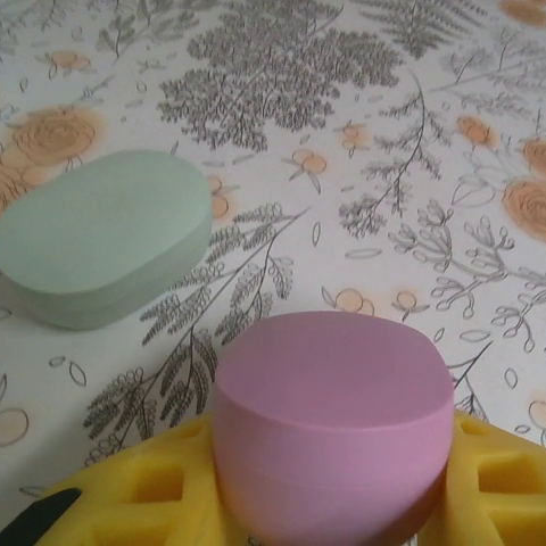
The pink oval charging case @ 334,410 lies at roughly 59 millimeters from the camera.
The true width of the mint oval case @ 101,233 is 58 millimeters.
